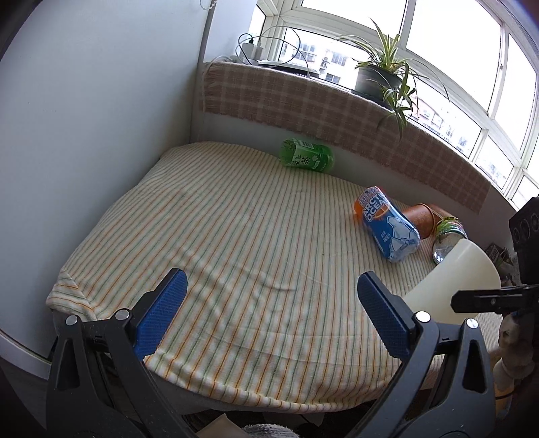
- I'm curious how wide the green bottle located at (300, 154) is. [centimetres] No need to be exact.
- 6 centimetres
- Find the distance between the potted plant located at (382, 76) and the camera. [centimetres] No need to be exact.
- 42 centimetres
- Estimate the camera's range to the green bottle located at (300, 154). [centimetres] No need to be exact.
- 40 centimetres
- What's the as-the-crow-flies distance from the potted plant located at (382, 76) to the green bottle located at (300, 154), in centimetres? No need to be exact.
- 36 centimetres
